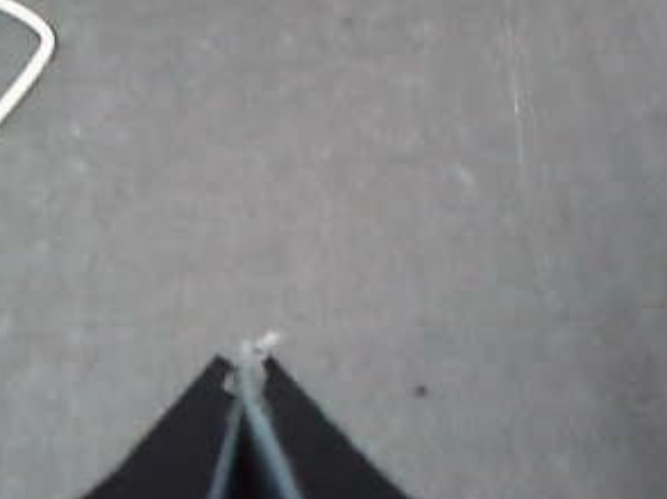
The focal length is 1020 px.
The estimated depth of pixel 438,203 from the camera is twenty inches.
The vector from pixel 64,89 to pixel 493,364 has a length of twelve inches.
The camera is separated from pixel 257,457 by four inches.
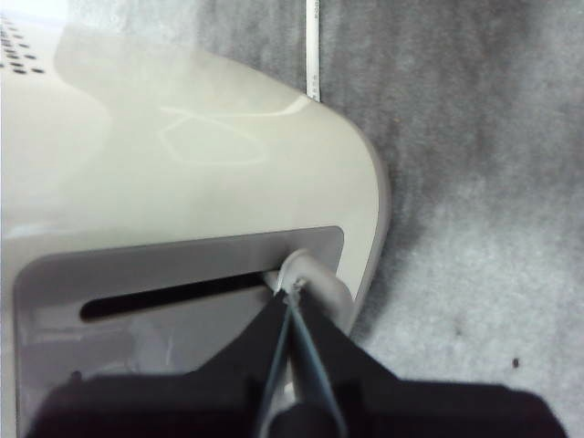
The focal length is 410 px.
The estimated depth of pixel 12,69 from the camera is four inches.
The vector from pixel 78,200 to pixel 12,69 has a length of two inches.
The camera is separated from pixel 13,155 by four inches.
